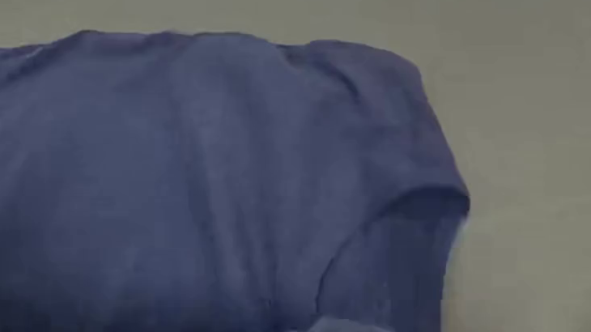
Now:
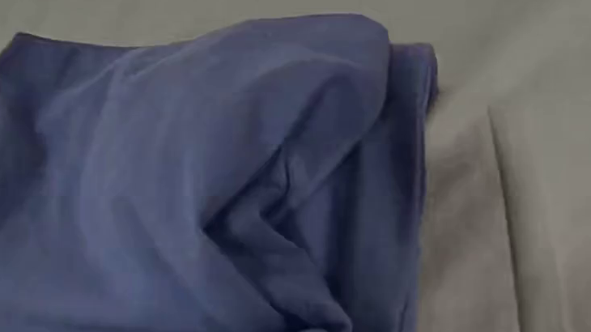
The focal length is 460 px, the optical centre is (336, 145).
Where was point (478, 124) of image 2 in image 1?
out of view
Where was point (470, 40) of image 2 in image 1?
out of view
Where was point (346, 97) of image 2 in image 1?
out of view
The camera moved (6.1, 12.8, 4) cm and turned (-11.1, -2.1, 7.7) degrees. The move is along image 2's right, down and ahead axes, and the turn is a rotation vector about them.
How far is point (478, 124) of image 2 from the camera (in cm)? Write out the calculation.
Match in image 1: out of view, so can't triangulate
Depth by eye ≈ 16.2 cm
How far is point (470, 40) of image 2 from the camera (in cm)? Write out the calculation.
Match in image 1: out of view, so can't triangulate
Depth by eye ≈ 18.2 cm
